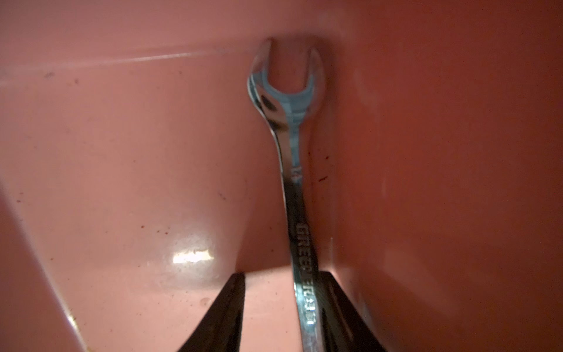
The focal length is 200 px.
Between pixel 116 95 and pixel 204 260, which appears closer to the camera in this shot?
pixel 116 95

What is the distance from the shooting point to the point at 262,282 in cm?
9.7

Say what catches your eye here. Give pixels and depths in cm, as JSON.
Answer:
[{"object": "wrench", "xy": [296, 213], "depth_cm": 8.6}]

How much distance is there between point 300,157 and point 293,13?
48 millimetres

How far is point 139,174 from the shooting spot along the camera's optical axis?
83 mm

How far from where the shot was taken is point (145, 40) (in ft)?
0.221

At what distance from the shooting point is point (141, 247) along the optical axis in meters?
0.093

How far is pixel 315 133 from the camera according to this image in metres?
0.082

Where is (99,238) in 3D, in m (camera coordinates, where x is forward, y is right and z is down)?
(0.091, -0.083, 0.028)

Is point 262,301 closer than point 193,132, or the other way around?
point 193,132

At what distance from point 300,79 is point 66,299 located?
15.1 centimetres

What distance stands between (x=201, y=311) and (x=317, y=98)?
0.112m

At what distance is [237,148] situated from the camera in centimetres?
8.2

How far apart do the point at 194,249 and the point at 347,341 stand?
0.232 feet

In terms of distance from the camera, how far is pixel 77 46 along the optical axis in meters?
0.069

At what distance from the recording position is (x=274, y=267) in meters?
0.095

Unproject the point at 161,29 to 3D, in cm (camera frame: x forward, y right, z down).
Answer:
(6.7, -3.9, -4.5)
